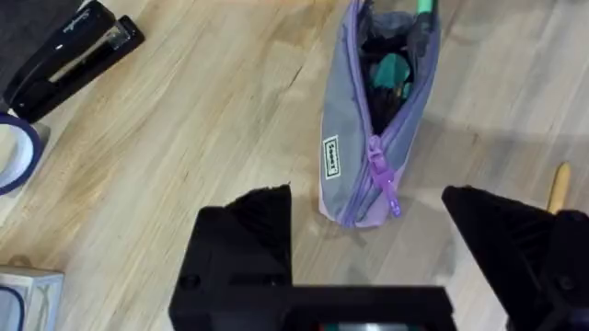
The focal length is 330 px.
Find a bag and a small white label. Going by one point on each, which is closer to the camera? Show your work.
Bag: pixel (369, 132), depth ≈ 28.1 cm
Small white label: pixel (329, 142), depth ≈ 32.6 cm
Comparison: 28.1 < 32.6
Closer to the camera: bag
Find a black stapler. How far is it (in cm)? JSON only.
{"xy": [97, 38], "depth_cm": 39.8}
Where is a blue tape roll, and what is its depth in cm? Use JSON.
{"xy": [25, 155], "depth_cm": 40.6}
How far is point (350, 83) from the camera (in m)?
0.292
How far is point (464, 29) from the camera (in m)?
0.386
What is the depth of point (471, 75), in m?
0.375
